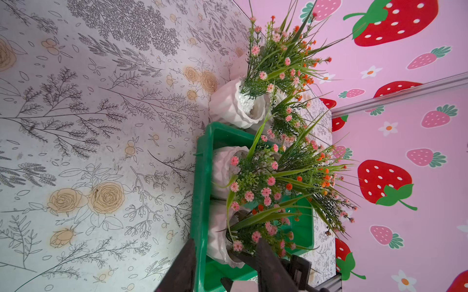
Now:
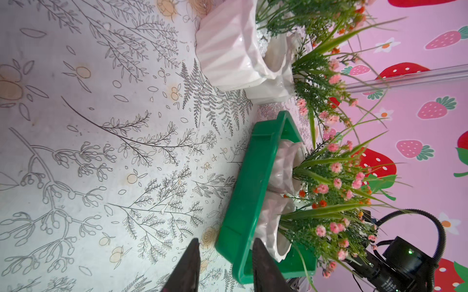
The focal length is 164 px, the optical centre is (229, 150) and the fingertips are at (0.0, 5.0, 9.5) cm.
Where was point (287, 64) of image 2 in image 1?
[267, 111]
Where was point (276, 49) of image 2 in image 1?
[259, 103]
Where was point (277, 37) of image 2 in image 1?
[258, 97]
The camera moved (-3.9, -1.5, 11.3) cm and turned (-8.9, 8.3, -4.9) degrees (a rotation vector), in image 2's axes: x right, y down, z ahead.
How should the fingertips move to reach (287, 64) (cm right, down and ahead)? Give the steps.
Same point in image 1: (267, 111)
Lens distortion: small
With the camera's turn undone = (267, 111) rotated by (8.9, -8.3, 4.9) degrees = (248, 87)
Shift in x = 248 − 287 = -39 px
Pixels from centre = 248 − 229 = 19 px
Depth = (focal length × move right − pixels from centre × move ahead) ÷ shift = (164 × (-3.9) − 19 × 11.3) ÷ (-39) = (-639.6 − 214.7) ÷ (-39) = -854.3 ÷ (-39) = 21.9 cm
Right of the camera ≈ 7.9 cm
Down from the camera ≈ -10.8 cm
Offset = (right, down, depth) − fingertips = (7.9, -10.8, 21.9) − (0.0, 5.0, 9.5) = (7.9, -15.8, 12.4) cm
Would the fingertips close on that exact spot? no
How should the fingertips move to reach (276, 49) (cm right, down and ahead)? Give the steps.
Same point in image 1: (259, 103)
Lens distortion: small
With the camera's turn undone = (259, 103) rotated by (8.9, -8.3, 4.9) degrees = (241, 77)
Shift in x = 241 − 276 = -35 px
Pixels from centre = 241 − 229 = 12 px
Depth = (focal length × move right − pixels from centre × move ahead) ÷ shift = (164 × (-3.9) − 12 × 11.3) ÷ (-35) = (-639.6 − 135.6) ÷ (-35) = -775.2 ÷ (-35) = 22.1 cm
Right of the camera ≈ 6.4 cm
Down from the camera ≈ -12.7 cm
Offset = (right, down, depth) − fingertips = (6.4, -12.7, 22.1) − (0.0, 5.0, 9.5) = (6.4, -17.7, 12.6) cm
Would the fingertips close on that exact spot? no
